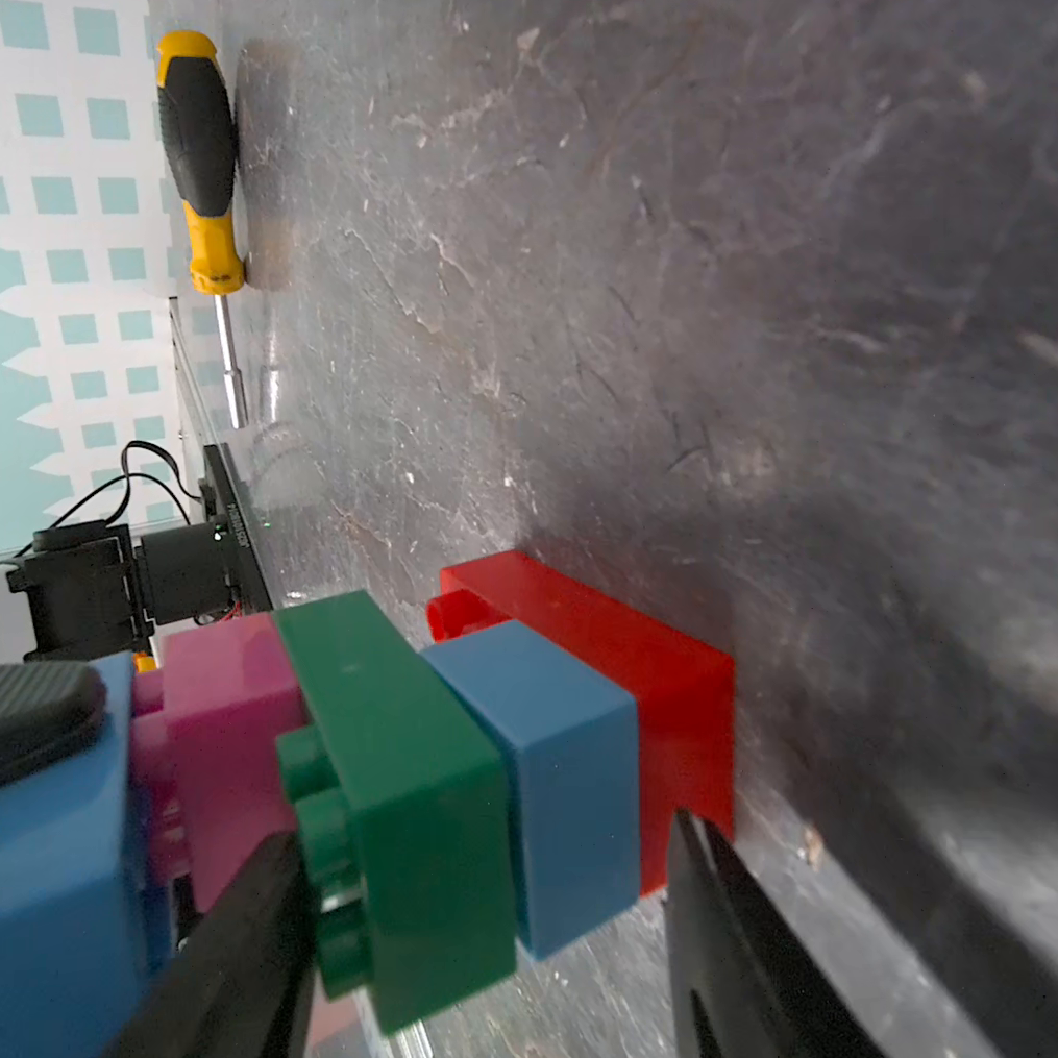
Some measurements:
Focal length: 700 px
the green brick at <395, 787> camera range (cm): 8.3
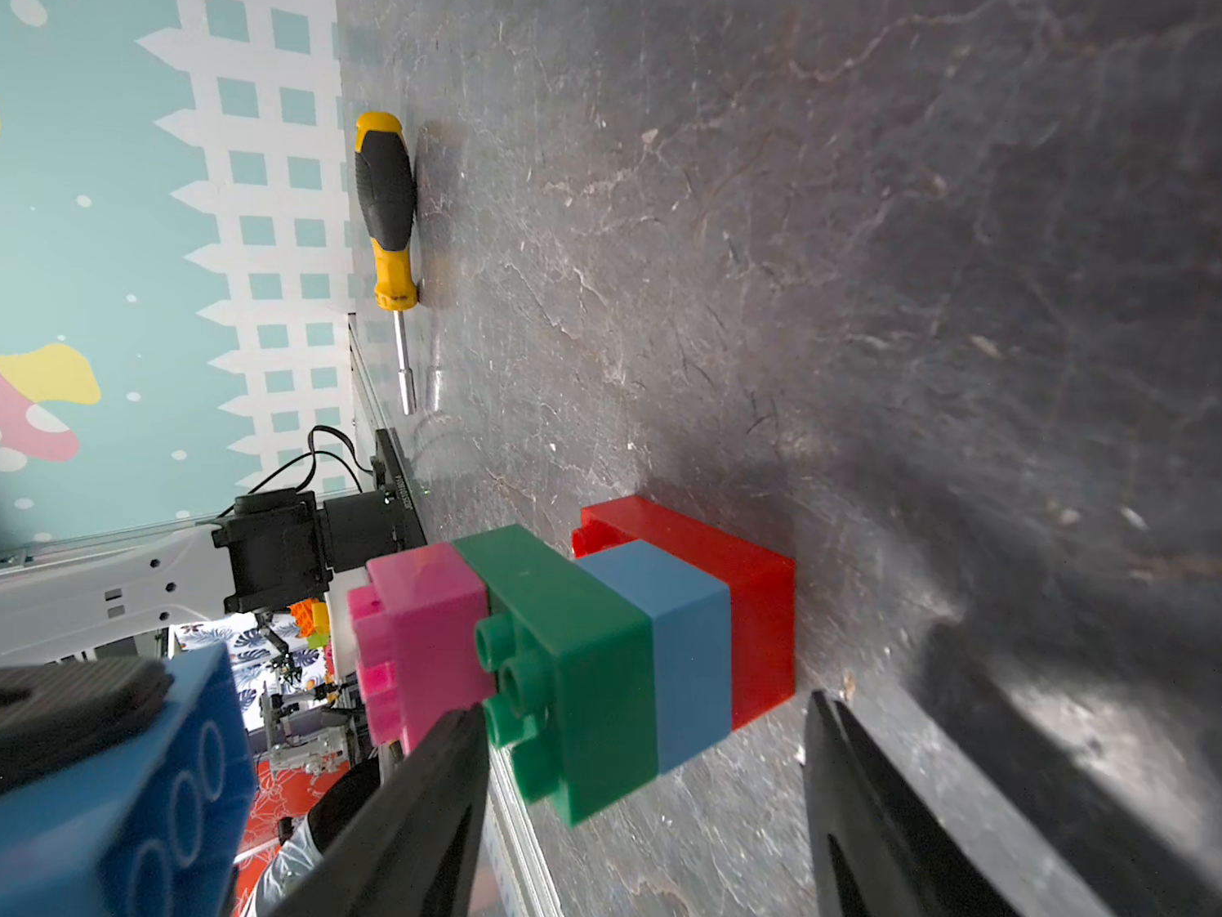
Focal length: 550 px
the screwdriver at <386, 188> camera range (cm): 32.5
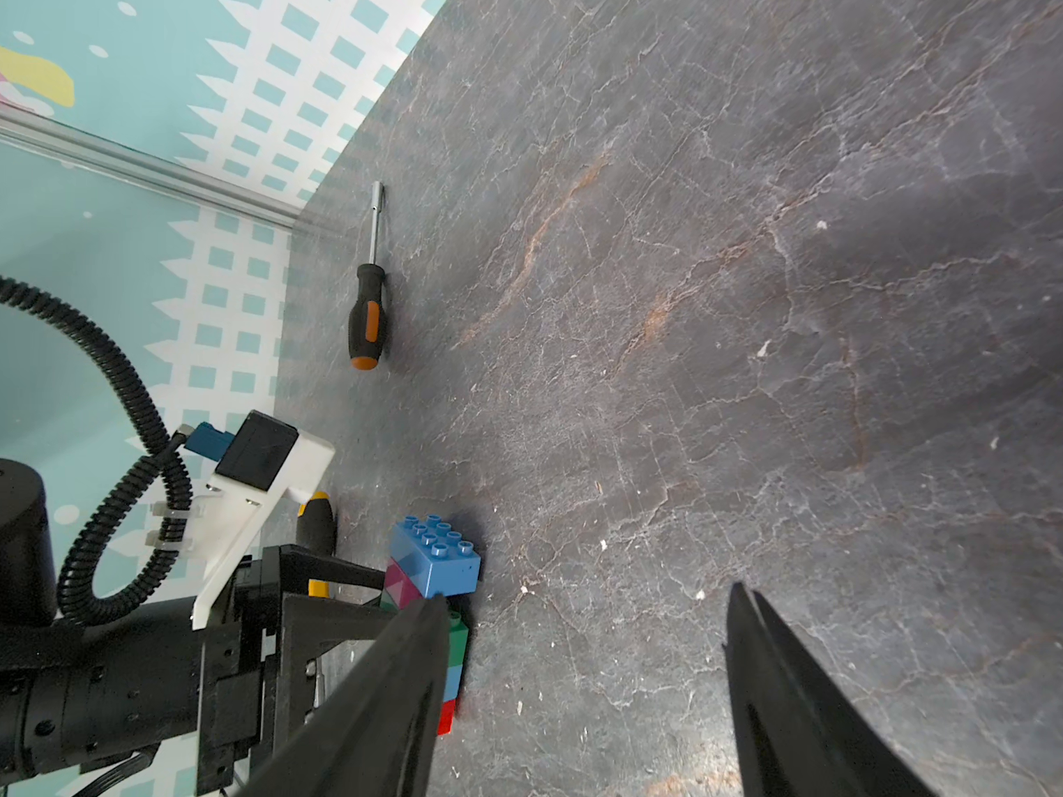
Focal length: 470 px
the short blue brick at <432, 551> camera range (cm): 28.0
